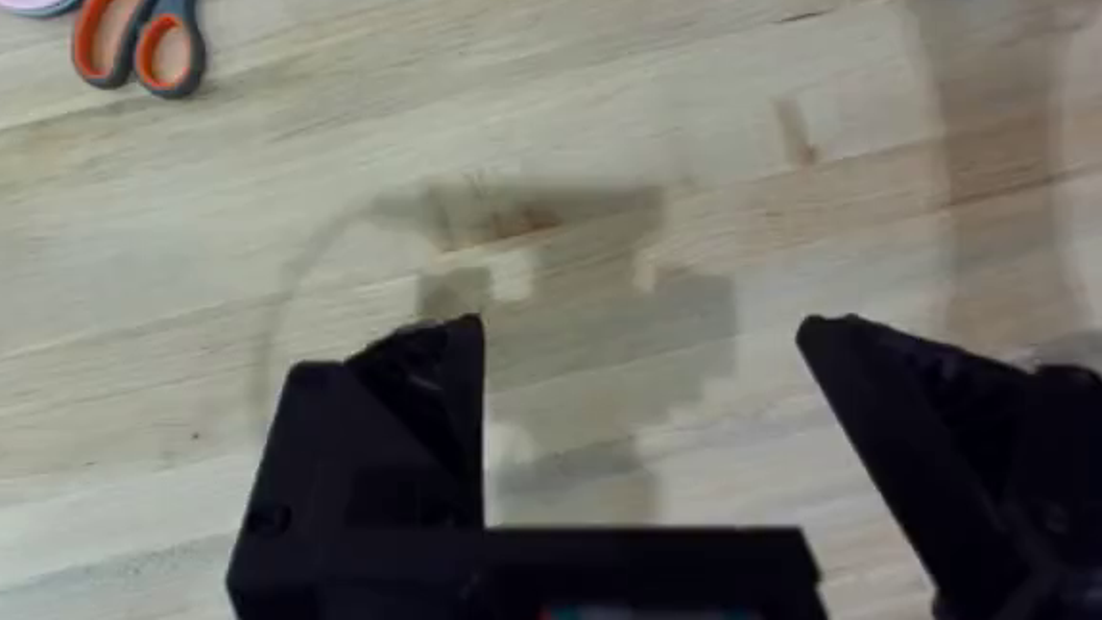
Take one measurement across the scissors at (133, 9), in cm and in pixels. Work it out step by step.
Physical size ≈ 6.6 cm
Edges: (83, 6), (194, 13)
Apparent size = sqrt((194 - 83)^2 + (13 - 6)^2) = 111 px
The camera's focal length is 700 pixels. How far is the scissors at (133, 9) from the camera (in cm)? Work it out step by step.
Distance = focal length * physical size / apparent size = 700 * 6.6 / 111 = 41.6 cm
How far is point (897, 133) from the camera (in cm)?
43.0
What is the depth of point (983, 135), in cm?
43.0
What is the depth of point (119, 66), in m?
0.422
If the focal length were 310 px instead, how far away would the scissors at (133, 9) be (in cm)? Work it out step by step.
Distance = focal length * physical size / apparent size = 310 * 6.6 / 111 = 18.4 cm
